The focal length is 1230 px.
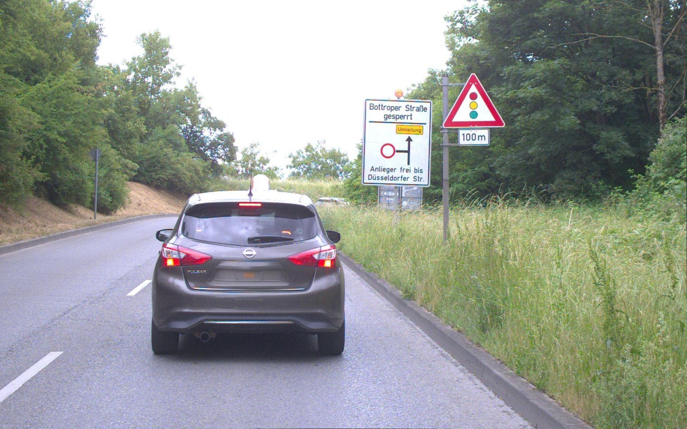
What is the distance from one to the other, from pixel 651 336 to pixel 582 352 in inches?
34.7

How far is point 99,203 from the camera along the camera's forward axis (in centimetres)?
4868

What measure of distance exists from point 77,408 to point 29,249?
64.3 ft

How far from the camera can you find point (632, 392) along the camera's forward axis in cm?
681

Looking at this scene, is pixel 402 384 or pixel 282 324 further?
pixel 282 324

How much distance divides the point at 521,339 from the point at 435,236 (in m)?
7.92

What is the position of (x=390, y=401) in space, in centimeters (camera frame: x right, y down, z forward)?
(37, 142, 915)

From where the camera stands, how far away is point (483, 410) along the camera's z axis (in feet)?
28.7

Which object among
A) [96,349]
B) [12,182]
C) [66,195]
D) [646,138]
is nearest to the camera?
[96,349]

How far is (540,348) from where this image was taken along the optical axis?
368 inches

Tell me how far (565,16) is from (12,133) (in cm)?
1626

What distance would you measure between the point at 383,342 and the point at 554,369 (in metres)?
4.12

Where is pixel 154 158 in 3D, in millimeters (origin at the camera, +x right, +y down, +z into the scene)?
(-11662, -3171, 76392)

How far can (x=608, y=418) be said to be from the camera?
7.27 metres

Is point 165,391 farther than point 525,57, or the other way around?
point 525,57

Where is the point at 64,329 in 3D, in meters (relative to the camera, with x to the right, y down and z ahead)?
(-3.01, 1.29, 13.34)

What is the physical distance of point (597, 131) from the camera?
1421 inches

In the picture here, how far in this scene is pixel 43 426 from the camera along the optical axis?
7.94 m

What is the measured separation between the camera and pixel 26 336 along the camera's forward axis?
12.6 m

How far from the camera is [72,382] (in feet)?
32.0

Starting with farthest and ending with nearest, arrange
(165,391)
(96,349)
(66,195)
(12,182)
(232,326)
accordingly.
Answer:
(66,195), (12,182), (96,349), (232,326), (165,391)

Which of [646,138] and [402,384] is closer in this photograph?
[402,384]

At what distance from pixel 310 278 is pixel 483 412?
2589 millimetres
